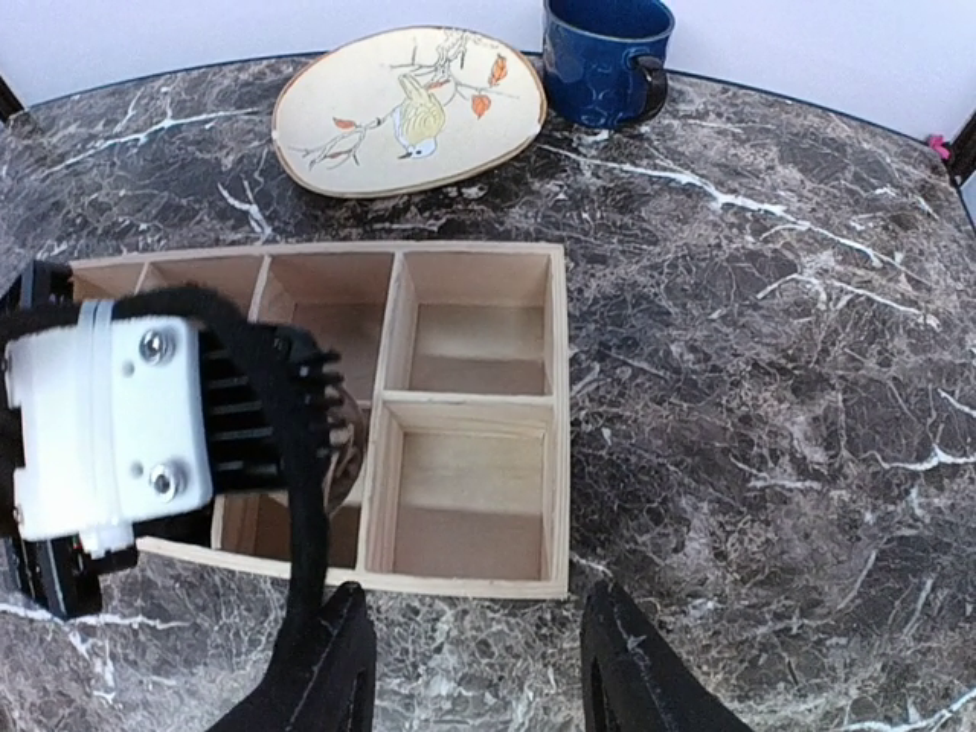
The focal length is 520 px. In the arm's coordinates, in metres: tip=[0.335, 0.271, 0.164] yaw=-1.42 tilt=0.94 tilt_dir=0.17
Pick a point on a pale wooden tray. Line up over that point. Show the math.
Pale wooden tray: pixel (449, 336)
Where the gripper would land: (486, 628)
Error right in the image ≈ -0.018 m
Error up in the image ≈ 0.150 m
Image right, in the arm's axes = (cos(yaw), sin(yaw)) = (cos(-1.42), sin(-1.42)) = (0.150, -0.989)
Image up, in the arm's axes = (-sin(yaw), cos(yaw)) = (0.989, 0.150)
Move = error right * image right + error up * image up = -0.018 * (0.150, -0.989) + 0.150 * (0.989, 0.150) = (0.146, 0.040) m
Target = tip + move = (0.335, 0.271) + (0.146, 0.040) = (0.481, 0.311) m
Distance to move = sqrt(0.146^2 + 0.040^2) = 0.151 m
Lined up before moving (within 0.02 m)? 0.151 >= 0.02, so no
